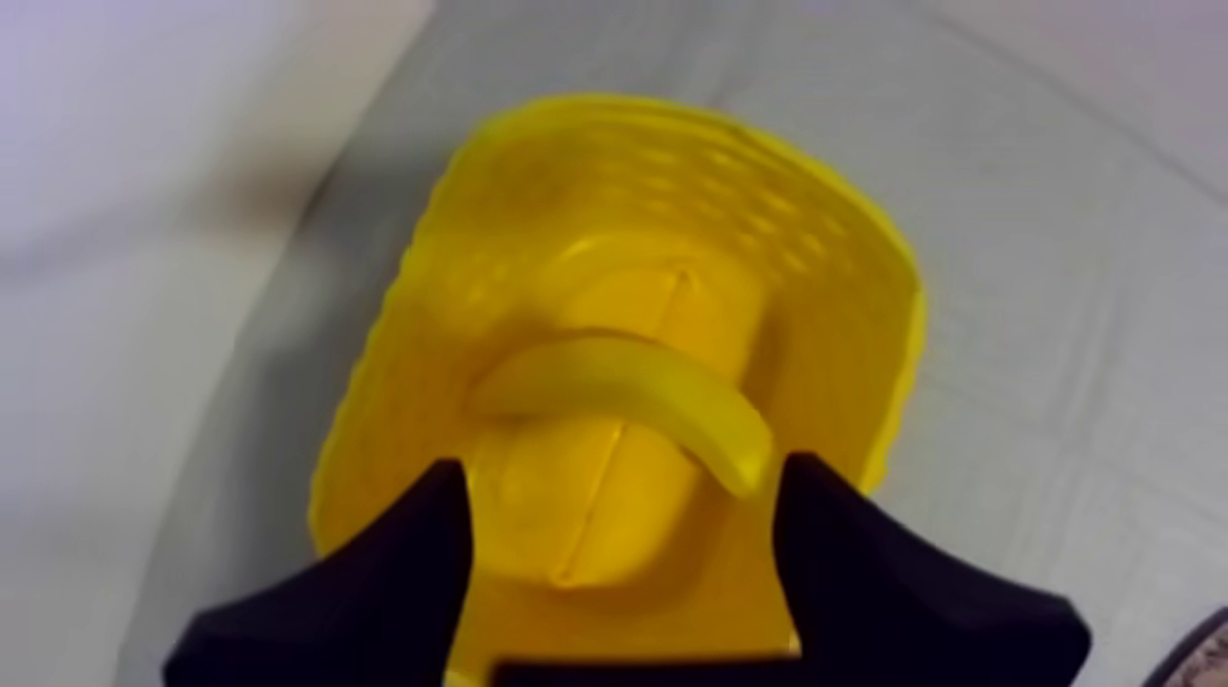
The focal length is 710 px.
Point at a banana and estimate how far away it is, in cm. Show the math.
Location: (631, 393)
Edge pixels: (511, 360), (774, 444)
Span in the image = sqrt((774 - 511)^2 + (444 - 360)^2) = 276 px
Physical span ≈ 12.4 cm
Depth = focal length * physical span / span in the image = 710 * 12.4 / 276 = 31.9 cm
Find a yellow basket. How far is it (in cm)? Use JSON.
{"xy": [883, 293], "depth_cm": 26.1}
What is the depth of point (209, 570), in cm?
35.0
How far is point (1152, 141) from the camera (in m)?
0.356
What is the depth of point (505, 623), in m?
0.293
